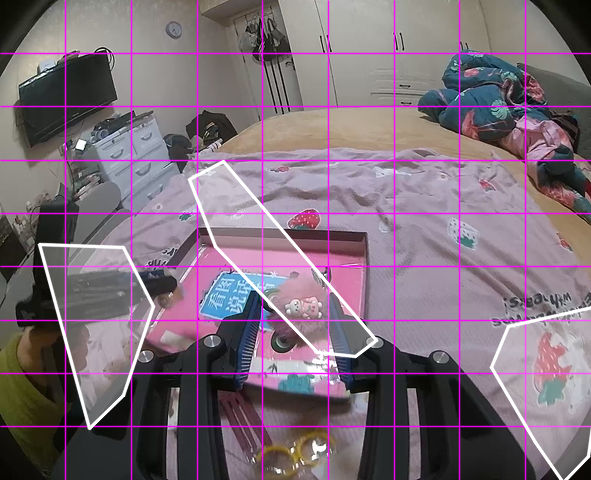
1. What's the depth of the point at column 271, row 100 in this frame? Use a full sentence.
The distance from the camera to the point at column 271, row 100 is 2846 millimeters.
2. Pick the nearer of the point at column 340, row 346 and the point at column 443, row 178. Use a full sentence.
Between the point at column 340, row 346 and the point at column 443, row 178, the one more in the foreground is the point at column 340, row 346.
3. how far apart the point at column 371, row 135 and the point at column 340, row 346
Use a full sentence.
Between the point at column 371, row 135 and the point at column 340, row 346, the distance is 894 millimeters.
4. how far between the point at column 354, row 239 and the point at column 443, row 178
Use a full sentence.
Taking depth into account, the point at column 354, row 239 and the point at column 443, row 178 are 332 millimeters apart.
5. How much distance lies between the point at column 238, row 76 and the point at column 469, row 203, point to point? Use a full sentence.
The estimated distance from the point at column 469, row 203 to the point at column 238, row 76 is 3453 millimeters.
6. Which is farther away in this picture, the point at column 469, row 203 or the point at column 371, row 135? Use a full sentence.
Seen from the camera, of the point at column 469, row 203 and the point at column 371, row 135 the further one is the point at column 371, row 135.
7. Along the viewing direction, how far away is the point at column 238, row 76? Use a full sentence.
The point at column 238, row 76 is at a depth of 2594 millimeters.
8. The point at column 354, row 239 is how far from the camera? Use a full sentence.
The point at column 354, row 239 sits 325 millimeters from the camera.
